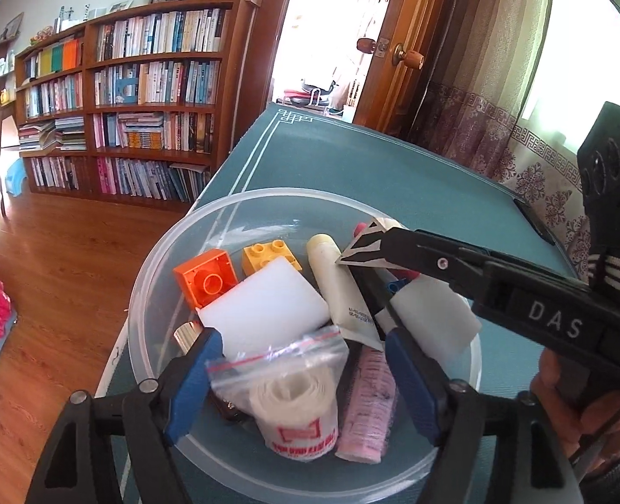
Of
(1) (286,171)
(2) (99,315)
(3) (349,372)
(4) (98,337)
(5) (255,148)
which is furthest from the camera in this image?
(2) (99,315)

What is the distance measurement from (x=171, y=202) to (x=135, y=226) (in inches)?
9.87

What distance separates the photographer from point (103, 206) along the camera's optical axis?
3.927ft

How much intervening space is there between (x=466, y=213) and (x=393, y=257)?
0.33 metres

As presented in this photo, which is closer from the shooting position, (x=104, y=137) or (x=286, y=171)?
(x=286, y=171)

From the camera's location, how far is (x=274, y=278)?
5.79 inches

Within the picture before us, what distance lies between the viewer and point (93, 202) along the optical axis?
3.926 feet

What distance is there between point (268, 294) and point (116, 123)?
57.64 inches

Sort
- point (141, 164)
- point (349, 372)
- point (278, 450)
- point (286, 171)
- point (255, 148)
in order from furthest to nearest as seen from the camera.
point (141, 164)
point (255, 148)
point (286, 171)
point (349, 372)
point (278, 450)

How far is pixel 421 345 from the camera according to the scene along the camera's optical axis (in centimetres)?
12.5

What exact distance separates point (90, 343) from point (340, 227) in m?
1.00

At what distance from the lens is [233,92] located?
1.04 metres

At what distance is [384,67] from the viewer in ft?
1.75

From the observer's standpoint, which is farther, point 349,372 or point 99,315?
point 99,315

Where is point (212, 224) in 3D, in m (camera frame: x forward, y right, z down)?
(0.174, -0.067, -0.019)

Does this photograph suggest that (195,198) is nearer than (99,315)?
No

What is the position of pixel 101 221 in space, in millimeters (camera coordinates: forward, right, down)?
(1113, -1120, -177)

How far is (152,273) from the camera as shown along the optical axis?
5.30 inches

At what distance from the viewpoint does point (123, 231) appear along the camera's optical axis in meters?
1.10

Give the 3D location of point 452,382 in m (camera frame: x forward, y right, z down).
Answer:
(0.071, 0.047, 0.042)

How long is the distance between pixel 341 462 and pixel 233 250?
0.15 metres

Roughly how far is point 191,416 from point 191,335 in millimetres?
63

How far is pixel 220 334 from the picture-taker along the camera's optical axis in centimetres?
11.1
